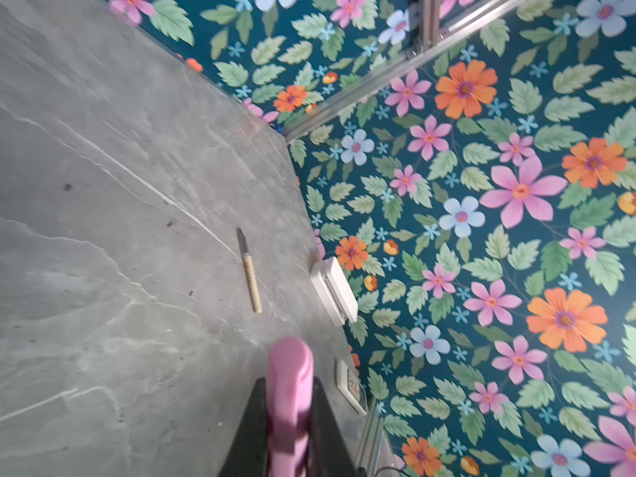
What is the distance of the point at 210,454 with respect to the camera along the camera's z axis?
248 millimetres

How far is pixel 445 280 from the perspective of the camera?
2.210 ft

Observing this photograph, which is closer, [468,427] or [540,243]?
[540,243]

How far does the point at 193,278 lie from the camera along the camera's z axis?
0.296 m

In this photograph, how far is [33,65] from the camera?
207 millimetres

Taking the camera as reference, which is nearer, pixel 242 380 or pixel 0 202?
pixel 0 202

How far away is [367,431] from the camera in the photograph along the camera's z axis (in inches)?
24.05

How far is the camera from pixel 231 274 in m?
0.357

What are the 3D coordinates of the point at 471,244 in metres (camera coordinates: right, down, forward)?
(0.348, 0.014, 0.652)

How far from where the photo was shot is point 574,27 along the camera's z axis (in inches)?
23.10

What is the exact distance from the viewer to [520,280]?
2.039 ft

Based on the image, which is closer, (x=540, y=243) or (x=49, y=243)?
(x=49, y=243)

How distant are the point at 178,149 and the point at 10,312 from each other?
245 millimetres

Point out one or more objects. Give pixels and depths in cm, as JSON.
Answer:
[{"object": "pink pen cap", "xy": [289, 384], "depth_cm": 6.9}, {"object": "beige uncapped pen", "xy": [249, 273], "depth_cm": 38.7}]

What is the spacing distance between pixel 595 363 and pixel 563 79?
20.78 inches

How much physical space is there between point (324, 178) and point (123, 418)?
2.193ft

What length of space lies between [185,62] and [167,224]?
0.327 m

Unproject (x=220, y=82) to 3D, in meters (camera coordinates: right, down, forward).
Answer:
(-0.200, -0.296, 0.524)
